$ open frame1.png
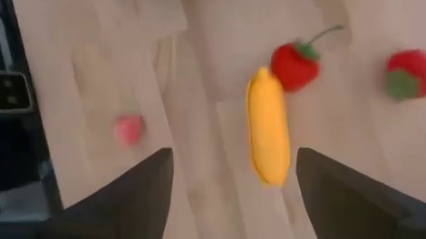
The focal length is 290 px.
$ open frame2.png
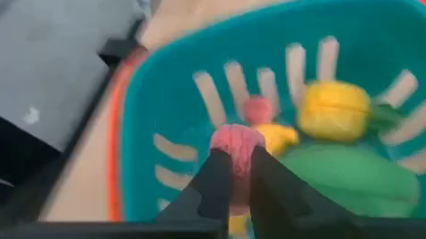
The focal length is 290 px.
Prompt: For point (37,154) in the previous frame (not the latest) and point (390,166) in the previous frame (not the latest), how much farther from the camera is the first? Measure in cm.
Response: 7.9 cm

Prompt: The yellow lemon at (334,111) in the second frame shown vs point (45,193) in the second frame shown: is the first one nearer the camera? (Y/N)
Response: Y

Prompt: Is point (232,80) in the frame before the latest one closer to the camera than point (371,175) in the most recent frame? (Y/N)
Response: N

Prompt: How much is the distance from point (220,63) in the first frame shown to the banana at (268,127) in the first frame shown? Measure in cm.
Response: 8.2 cm

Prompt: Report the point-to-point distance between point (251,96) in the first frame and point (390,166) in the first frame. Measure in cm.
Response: 13.4 cm

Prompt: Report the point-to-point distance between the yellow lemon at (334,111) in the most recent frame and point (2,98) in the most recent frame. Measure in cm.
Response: 163.1 cm

